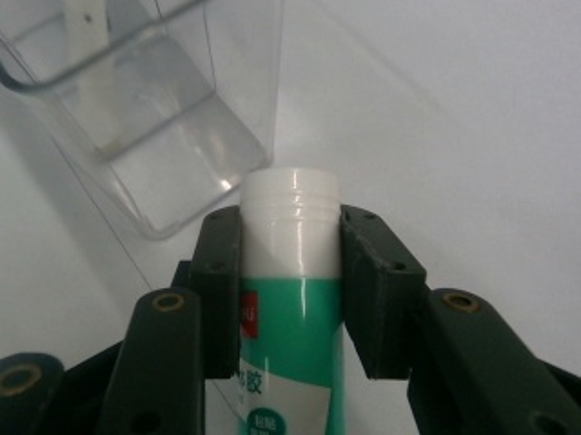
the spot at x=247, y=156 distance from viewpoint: 16 cm
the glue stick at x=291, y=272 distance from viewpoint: 9 cm
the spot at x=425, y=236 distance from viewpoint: 15 cm
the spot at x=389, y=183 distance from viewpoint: 16 cm
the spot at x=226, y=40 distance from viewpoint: 18 cm
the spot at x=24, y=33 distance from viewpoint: 17 cm
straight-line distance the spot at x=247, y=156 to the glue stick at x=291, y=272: 8 cm
